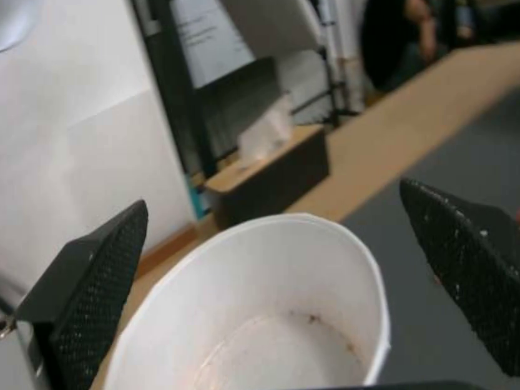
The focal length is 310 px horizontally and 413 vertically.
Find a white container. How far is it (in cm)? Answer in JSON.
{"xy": [274, 306], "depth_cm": 34.3}
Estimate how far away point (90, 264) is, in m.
0.09
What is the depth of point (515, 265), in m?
0.07
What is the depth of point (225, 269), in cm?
34.0
